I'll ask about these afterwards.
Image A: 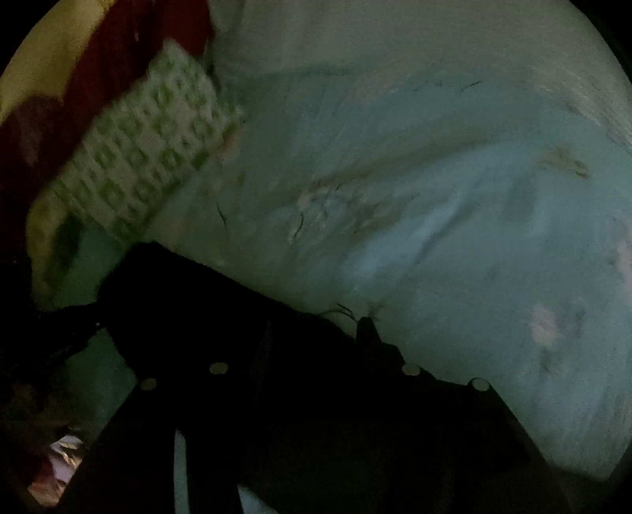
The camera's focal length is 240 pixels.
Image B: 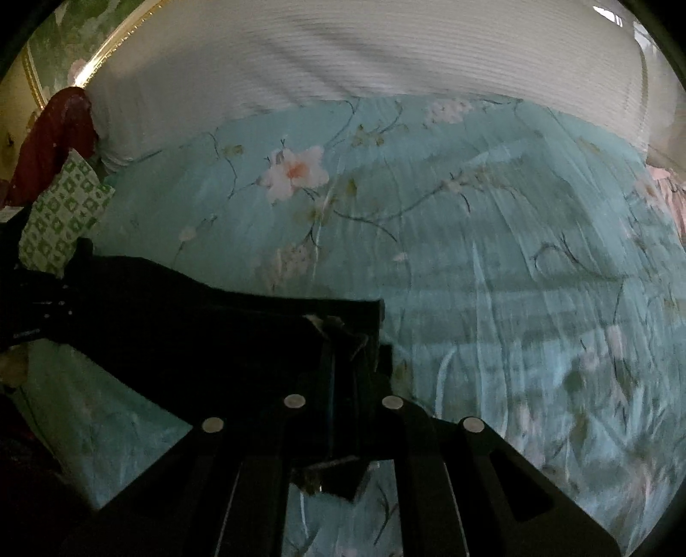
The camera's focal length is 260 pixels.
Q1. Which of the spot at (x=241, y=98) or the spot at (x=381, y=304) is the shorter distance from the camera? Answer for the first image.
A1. spot at (x=381, y=304)

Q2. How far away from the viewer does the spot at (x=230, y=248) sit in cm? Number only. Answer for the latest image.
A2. 26.9

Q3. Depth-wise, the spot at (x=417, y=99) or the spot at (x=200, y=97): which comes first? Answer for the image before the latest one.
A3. spot at (x=417, y=99)

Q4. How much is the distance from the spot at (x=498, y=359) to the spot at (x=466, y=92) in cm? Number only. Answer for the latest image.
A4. 37.4

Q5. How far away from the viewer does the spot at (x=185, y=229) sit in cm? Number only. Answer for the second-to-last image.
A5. 26.7

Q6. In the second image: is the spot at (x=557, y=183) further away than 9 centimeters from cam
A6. Yes

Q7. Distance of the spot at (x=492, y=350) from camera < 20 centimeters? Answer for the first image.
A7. Yes

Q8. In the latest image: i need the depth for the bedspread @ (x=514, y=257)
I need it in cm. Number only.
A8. 16.8

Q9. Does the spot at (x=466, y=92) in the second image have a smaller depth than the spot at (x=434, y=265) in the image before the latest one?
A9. No

